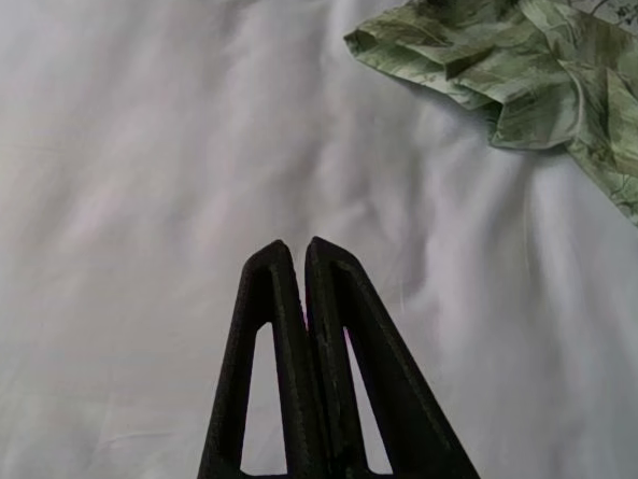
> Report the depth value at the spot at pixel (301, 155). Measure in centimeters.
Roughly 42.6 centimeters from the viewpoint.
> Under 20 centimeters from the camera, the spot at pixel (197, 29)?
no
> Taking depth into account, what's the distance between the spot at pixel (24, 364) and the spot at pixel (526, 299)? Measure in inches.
I get 10.0 inches.
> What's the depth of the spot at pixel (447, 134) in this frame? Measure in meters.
Roughly 0.467 meters.
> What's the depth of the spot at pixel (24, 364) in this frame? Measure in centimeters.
Roughly 30.1 centimeters.
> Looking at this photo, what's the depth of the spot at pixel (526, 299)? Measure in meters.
Roughly 0.380 meters.
